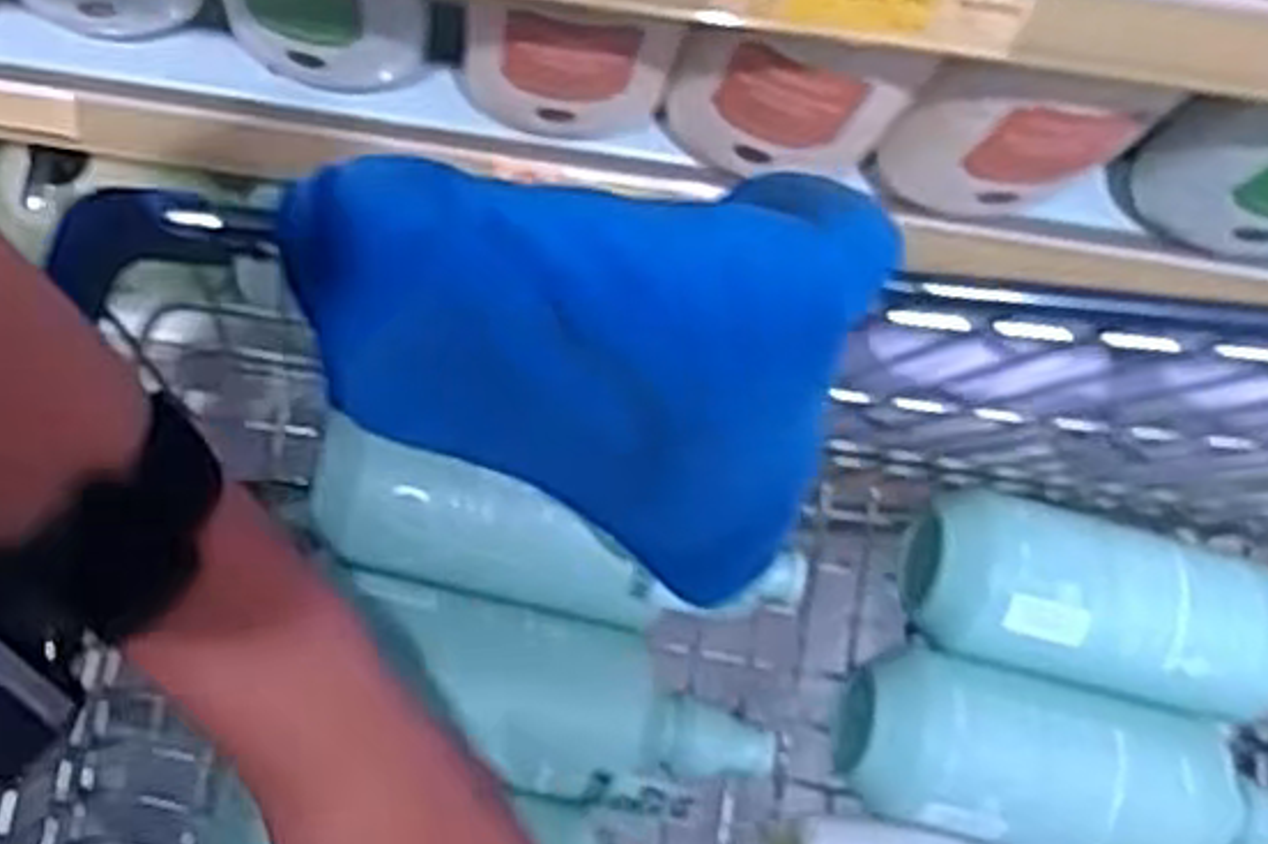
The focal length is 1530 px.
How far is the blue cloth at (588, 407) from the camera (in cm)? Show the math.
Edge pixels: (277, 254), (899, 254)
Actual size ≈ 20.4 cm
Size in the image = 899 − 277 = 622 px
Distance = focal length × actual size / size in the image = 1530 × 20.4 / 622 = 50.2 cm
